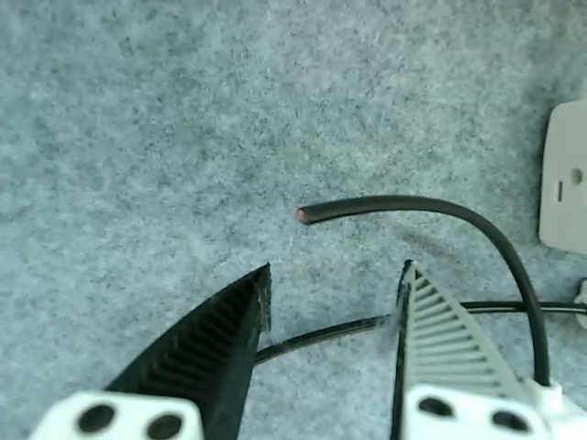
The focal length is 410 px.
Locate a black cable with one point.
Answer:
[312, 338]

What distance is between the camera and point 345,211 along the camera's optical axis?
9.0cm

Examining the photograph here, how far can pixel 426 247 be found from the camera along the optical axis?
0.14m

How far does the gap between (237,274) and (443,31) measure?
10.4 centimetres

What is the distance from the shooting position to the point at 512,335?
0.498 ft

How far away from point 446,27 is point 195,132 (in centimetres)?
8.8

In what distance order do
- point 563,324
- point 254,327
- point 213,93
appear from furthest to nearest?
point 563,324, point 213,93, point 254,327

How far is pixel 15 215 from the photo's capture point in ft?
0.42

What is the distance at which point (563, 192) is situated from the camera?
0.14 metres

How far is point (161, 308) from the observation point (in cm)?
13.6

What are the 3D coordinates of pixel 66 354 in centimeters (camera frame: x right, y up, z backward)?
(-7.3, -4.3, -13.4)

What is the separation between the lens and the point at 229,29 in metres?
0.13

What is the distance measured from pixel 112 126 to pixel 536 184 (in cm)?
14.3

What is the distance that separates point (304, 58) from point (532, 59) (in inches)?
3.06

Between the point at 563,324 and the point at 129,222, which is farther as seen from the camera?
the point at 563,324

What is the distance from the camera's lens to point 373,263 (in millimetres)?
142

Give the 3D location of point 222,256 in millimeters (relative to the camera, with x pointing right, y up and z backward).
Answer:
(-23, -12, -136)

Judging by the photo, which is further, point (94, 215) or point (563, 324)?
point (563, 324)
